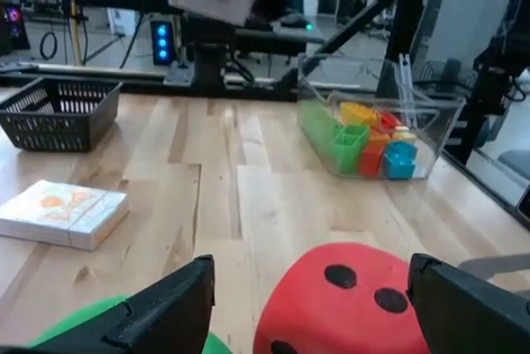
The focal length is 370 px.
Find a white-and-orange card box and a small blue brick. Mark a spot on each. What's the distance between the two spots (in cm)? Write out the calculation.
White-and-orange card box: pixel (60, 214), depth ≈ 31.3 cm
Small blue brick: pixel (399, 166), depth ≈ 47.0 cm
Gap across the image ≈ 34.9 cm
Depth gap = 47.0 − 31.3 = 15.7 cm
Distance = √(gap across the image² + depth gap²) = √(34.9² + 15.7²) = 38.3 cm
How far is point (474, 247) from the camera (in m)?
0.367
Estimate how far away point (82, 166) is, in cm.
42.6
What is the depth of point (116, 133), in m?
0.516
